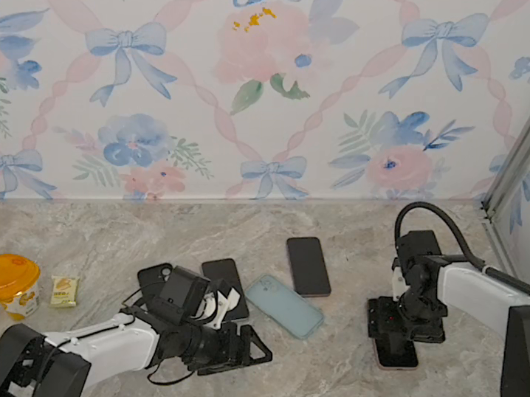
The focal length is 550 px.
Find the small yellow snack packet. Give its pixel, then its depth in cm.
(63, 291), 106.4 cm
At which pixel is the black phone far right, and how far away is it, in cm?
(310, 277), 109.7 cm
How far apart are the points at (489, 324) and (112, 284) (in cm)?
68.3
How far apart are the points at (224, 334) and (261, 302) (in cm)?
24.3
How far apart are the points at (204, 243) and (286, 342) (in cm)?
28.2
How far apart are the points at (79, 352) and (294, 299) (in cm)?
59.8
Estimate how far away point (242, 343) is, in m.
0.836
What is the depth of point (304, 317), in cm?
105.2
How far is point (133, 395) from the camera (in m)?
0.950
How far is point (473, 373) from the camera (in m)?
0.979
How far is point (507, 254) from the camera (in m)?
1.211
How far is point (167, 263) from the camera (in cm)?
112.4
